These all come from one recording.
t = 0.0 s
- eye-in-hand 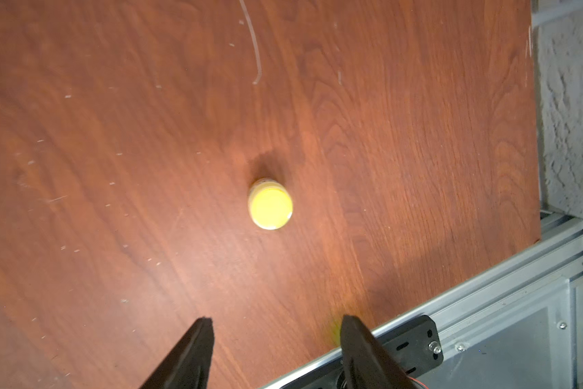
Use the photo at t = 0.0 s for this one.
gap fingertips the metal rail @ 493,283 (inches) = 13
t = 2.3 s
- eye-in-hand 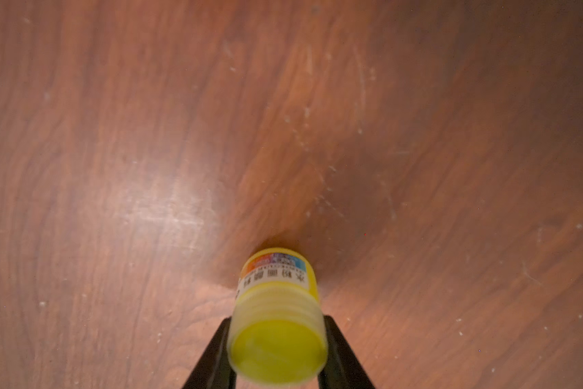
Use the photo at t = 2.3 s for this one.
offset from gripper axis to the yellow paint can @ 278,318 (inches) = left: 0; up: 1
